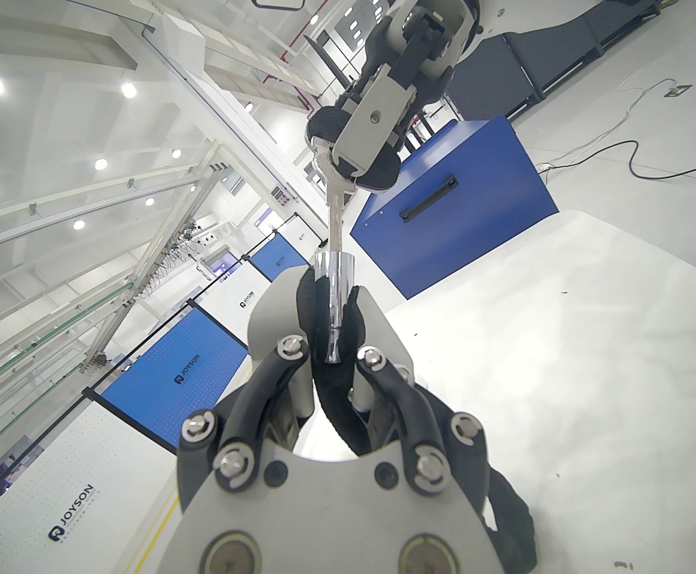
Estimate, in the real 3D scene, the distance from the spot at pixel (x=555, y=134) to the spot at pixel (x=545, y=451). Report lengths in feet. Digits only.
9.6
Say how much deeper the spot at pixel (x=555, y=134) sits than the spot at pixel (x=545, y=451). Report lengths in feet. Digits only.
6.0
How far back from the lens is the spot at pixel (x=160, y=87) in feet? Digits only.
14.9
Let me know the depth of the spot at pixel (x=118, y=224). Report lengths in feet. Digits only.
18.3
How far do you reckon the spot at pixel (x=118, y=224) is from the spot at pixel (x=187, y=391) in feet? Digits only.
16.4
